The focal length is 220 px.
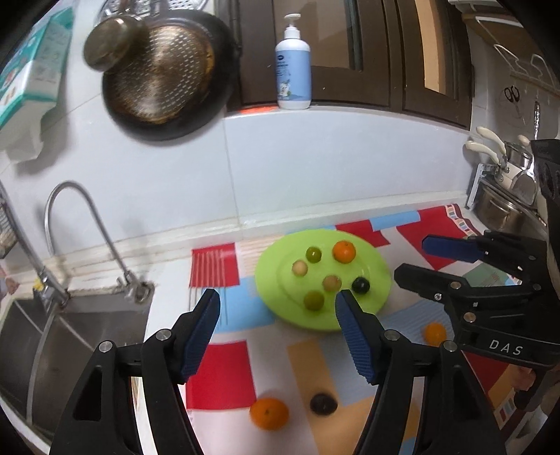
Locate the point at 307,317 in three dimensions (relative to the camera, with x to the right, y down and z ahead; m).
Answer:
(0.040, 0.106, 0.270)

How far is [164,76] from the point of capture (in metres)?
0.198

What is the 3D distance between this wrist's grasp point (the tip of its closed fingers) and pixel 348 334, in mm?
54

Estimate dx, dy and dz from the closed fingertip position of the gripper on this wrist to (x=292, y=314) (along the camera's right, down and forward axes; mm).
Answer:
(19, 67, 144)

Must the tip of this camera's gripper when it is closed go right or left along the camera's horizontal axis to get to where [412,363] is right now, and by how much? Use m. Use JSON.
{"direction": "right", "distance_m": 0.047}

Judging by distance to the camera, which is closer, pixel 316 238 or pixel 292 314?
pixel 292 314

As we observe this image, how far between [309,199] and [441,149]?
1.266ft

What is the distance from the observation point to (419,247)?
383mm

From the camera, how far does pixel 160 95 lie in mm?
213

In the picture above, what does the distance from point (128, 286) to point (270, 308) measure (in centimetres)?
25.7

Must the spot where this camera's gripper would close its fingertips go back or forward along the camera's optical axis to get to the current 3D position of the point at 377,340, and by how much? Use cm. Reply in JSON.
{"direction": "back", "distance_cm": 6.0}

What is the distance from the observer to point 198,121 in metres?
0.270

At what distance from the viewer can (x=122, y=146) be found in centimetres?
27.0

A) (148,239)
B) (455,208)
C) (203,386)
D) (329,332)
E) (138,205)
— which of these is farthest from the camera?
(455,208)

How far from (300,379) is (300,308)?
101 millimetres

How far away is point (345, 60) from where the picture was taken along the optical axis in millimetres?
328

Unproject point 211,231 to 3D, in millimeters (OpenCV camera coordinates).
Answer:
(-126, -13, 398)

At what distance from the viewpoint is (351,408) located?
174 mm

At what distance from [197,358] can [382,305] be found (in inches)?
10.50

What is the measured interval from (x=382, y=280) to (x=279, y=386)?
0.715ft

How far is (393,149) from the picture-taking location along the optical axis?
37.7cm

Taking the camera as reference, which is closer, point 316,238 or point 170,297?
point 170,297

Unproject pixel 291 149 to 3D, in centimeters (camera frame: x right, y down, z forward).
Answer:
(2.3, -15.1, 34.6)

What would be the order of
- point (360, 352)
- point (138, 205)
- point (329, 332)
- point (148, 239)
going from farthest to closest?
point (148, 239) > point (138, 205) > point (329, 332) > point (360, 352)

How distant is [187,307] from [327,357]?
209mm

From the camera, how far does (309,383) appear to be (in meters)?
0.208

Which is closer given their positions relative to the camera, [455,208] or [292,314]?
[292,314]
